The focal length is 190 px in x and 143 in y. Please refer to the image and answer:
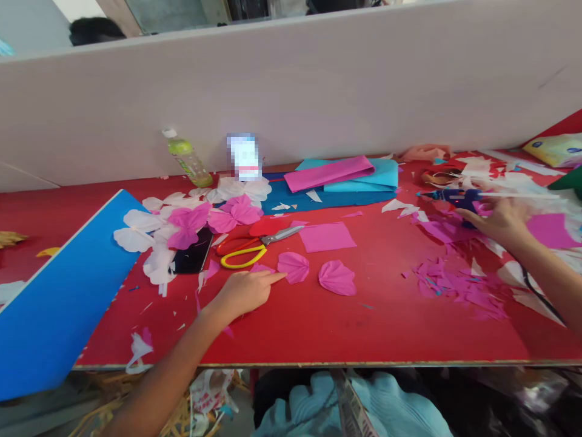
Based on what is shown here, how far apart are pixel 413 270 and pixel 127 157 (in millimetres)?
891

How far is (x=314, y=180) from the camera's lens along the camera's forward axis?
20.67 inches

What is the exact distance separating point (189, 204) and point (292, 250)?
1.118 feet

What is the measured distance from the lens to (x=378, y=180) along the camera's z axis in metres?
0.54

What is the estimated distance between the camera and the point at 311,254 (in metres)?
0.40

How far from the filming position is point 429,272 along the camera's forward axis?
1.186 ft

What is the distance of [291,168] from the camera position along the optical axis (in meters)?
0.60

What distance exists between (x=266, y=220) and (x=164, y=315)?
319 mm

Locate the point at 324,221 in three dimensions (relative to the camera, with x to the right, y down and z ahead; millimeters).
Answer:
(80, 9, 464)

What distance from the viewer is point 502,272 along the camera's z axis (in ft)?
1.18

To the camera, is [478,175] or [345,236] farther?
[478,175]

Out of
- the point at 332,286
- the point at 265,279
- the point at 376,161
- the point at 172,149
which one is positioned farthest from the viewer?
the point at 376,161

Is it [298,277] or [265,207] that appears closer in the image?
[298,277]

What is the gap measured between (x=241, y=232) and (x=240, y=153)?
0.28m

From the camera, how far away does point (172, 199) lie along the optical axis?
553 millimetres

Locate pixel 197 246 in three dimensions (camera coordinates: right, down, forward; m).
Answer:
(-0.219, 0.088, 0.430)

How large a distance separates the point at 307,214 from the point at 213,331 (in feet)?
1.15

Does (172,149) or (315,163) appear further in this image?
(315,163)

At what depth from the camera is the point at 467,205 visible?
16.46 inches

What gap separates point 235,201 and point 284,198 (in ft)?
0.44

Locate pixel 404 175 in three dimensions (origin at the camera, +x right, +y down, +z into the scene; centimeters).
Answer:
(33.8, -16.9, 59.1)

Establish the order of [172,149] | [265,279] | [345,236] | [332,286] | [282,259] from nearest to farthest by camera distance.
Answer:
[265,279] < [332,286] < [282,259] < [345,236] < [172,149]

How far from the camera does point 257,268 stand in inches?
15.00
